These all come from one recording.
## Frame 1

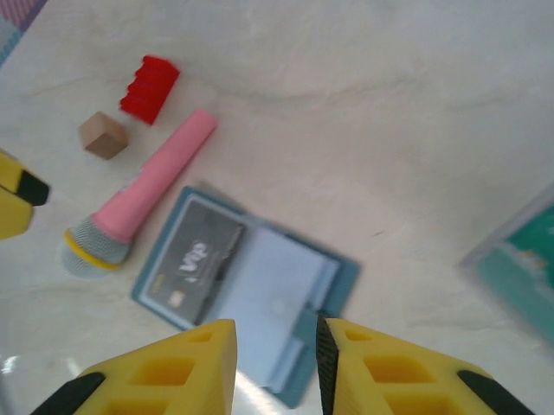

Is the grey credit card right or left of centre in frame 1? left
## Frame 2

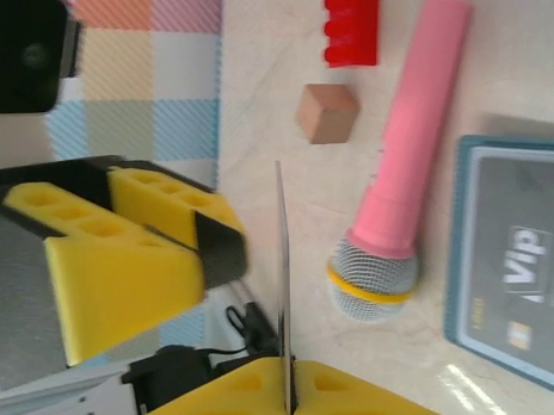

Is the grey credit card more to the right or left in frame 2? right
